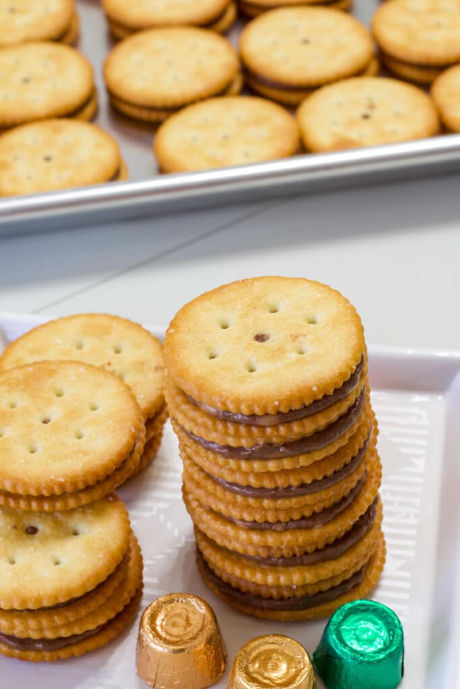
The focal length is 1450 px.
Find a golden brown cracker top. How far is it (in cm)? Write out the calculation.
Location: (264, 344)
Opposite edges: (165, 355), (362, 334)
Size in pixels = sqrt((362 - 165)^2 + (355 - 334)^2) = 198 px
True size ≈ 4.5 cm
Distance from the camera = focal length * true size / size in pixels = 1450 * 4.5 / 198 = 33.0 cm
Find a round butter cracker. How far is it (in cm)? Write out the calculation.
Location: (365, 114)
Opposite edges: (298, 120), (435, 109)
Size in pixels = sqrt((435 - 298)^2 + (120 - 109)^2) = 137 px
True size ≈ 4.9 cm
Distance from the camera = focal length * true size / size in pixels = 1450 * 4.9 / 137 = 51.9 cm
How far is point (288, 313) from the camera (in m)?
0.336
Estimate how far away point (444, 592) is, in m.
0.352
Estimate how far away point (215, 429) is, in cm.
31.8
